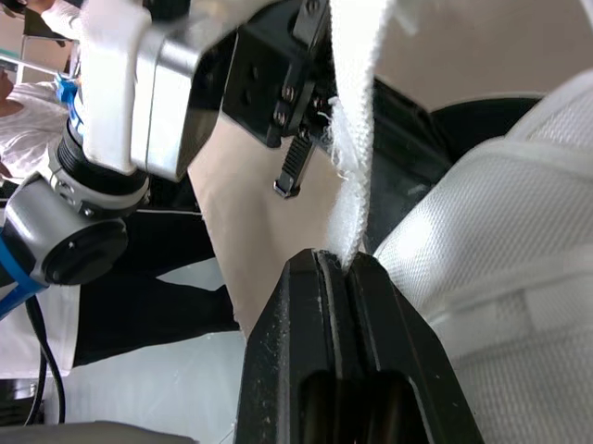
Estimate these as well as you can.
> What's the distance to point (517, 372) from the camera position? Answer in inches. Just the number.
2.9
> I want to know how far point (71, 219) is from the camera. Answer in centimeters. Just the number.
23.2
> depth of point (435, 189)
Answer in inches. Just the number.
4.4
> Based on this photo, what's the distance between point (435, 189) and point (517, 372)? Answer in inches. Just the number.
2.2
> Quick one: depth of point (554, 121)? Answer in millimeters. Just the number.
91
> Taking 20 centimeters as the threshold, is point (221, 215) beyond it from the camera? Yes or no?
Yes.
